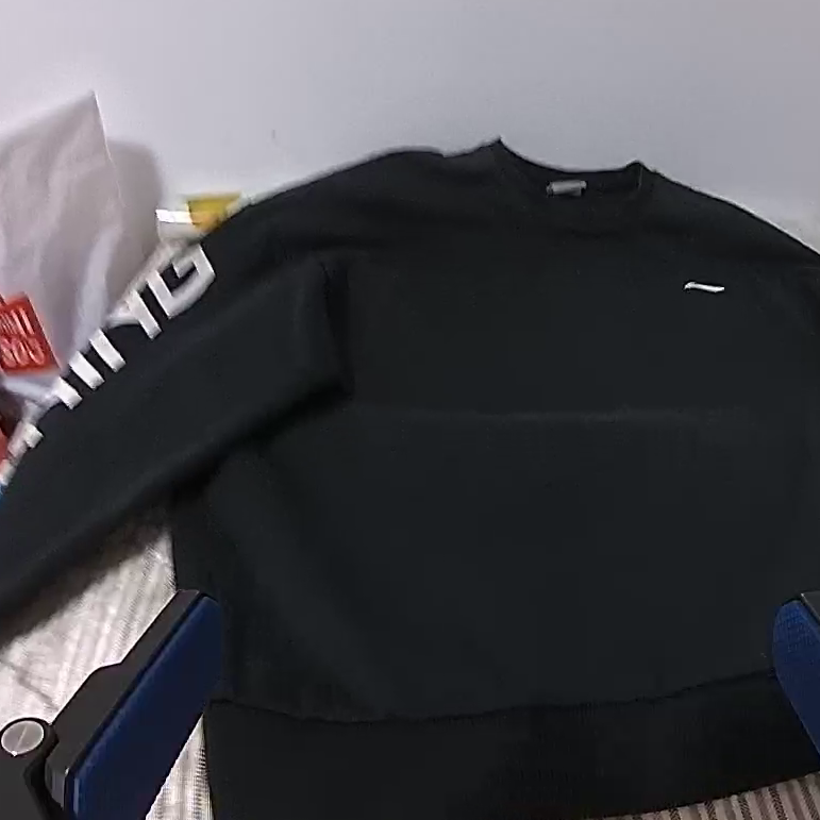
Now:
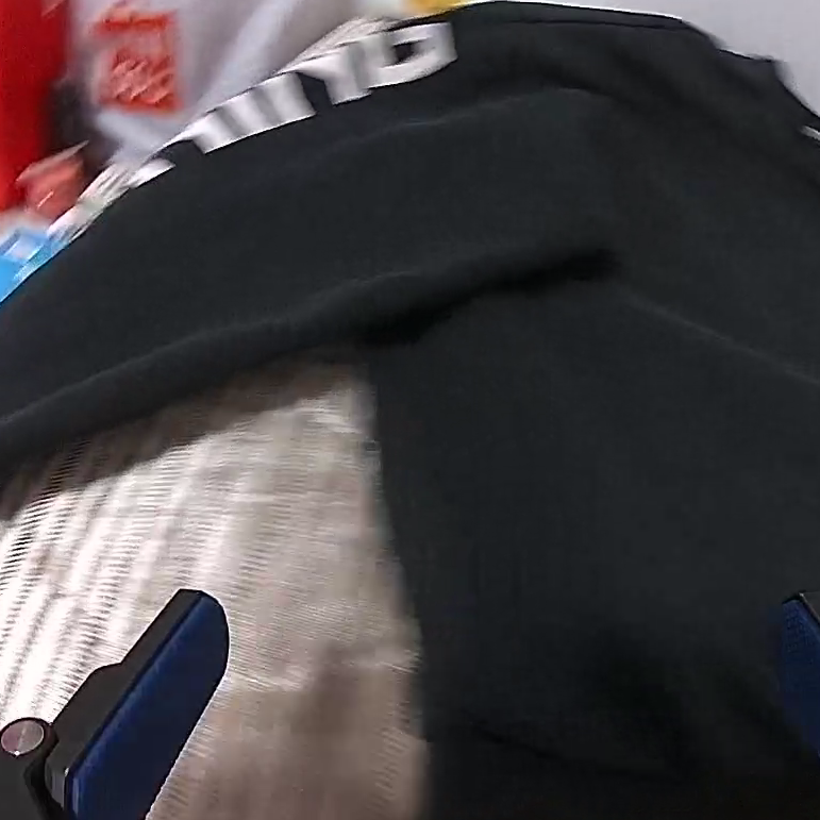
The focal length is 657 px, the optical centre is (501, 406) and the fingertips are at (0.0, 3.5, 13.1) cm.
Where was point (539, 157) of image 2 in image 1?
[280, 332]
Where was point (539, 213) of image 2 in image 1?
[277, 378]
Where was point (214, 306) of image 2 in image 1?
[82, 509]
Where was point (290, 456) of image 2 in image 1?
[143, 584]
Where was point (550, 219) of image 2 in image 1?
[285, 380]
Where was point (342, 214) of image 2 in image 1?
[152, 424]
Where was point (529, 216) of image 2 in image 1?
[270, 383]
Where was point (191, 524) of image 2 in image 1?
[97, 635]
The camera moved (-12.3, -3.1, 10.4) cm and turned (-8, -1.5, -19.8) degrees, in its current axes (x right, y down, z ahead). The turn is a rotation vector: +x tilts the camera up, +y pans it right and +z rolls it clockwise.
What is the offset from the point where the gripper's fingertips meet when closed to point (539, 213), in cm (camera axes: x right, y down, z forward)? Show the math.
Same point in image 1: (277, 378)
Lens distortion: small
Corrected for the turn = (277, 378) rotated by (8, 1.5, 19.8) degrees = (330, 214)
Shift in x = 330 - 539 = -209 px
Pixels from centre = 330 - 501 = -171 px
Depth = (focal length * move right - pixels from centre * move ahead) / shift = (657 * (-12.3) - (-171) * 10.4) / (-209) = (-8081.1 - (-1778.4)) / (-209) = -6302.7 / (-209) = 30.2 cm
Right of the camera ~ 1.8 cm
Down from the camera ~ -9.1 cm
Offset = (right, down, depth) - fingertips = (1.8, -9.1, 30.2) - (0.0, 3.5, 13.1) = (1.8, -12.6, 17.1) cm
Is that point where the fingertips would close? no
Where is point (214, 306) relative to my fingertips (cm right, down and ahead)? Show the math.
Same point in image 1: (82, 509)
Lens distortion: too large to triangulate
Depth ~ 20.9 cm
Right of the camera ~ -9.9 cm
Down from the camera ~ -3.4 cm
Offset = (right, down, depth) - fingertips = (-9.9, -3.4, 20.9) - (0.0, 3.5, 13.1) = (-9.9, -6.9, 7.8) cm
Is that point where the fingertips would close? no
